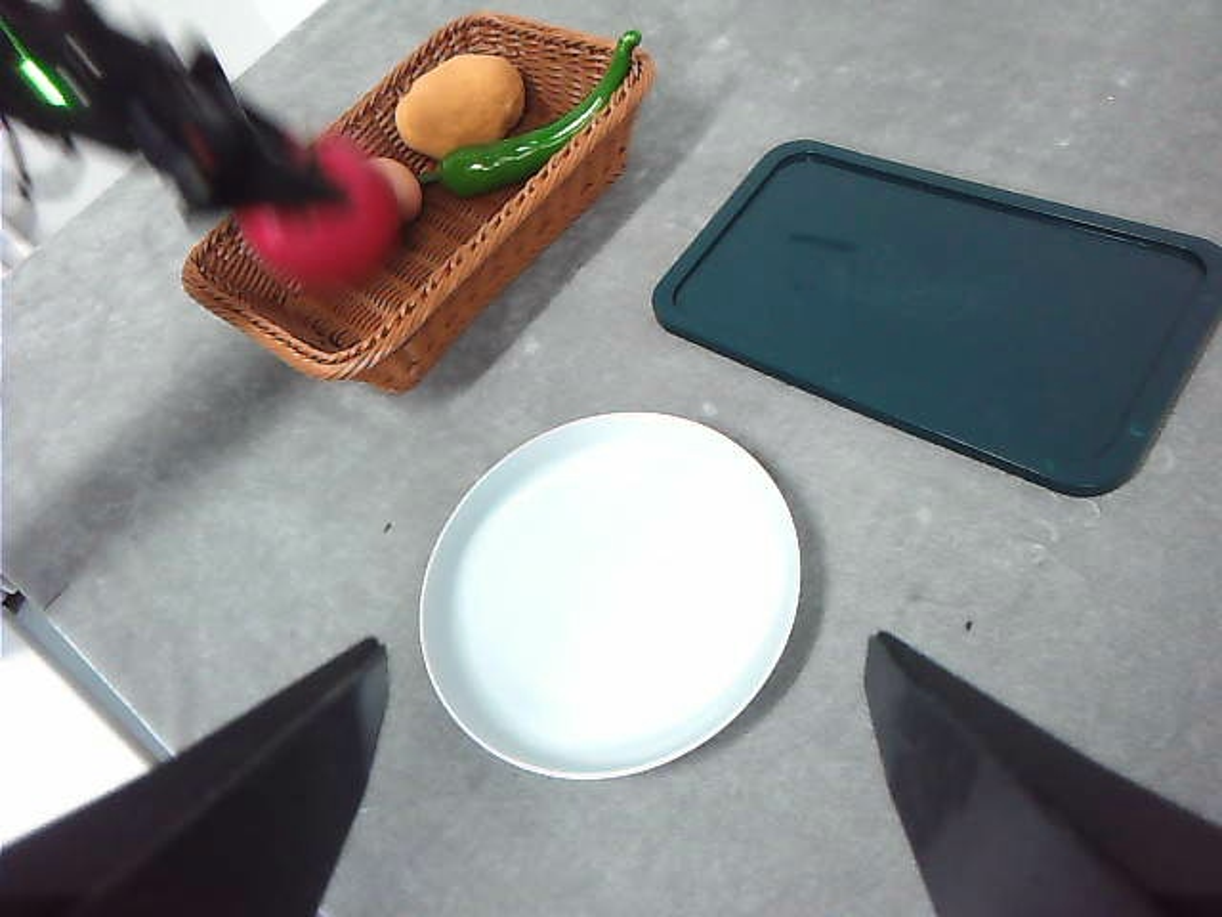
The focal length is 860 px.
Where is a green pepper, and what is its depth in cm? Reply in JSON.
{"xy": [541, 130], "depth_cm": 55.7}
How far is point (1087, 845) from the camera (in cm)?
7.3
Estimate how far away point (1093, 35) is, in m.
0.542
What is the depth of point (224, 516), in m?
0.513
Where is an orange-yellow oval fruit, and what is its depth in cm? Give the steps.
Location: (459, 106)
Edge pixels: (395, 125), (522, 82)
Size in pixels = √((522 - 395)² + (125 - 82)²) = 134 px
Actual size ≈ 9.1 cm
Depth = focal length · actual size / size in pixels = 860 · 9.1 / 134 = 58.4 cm
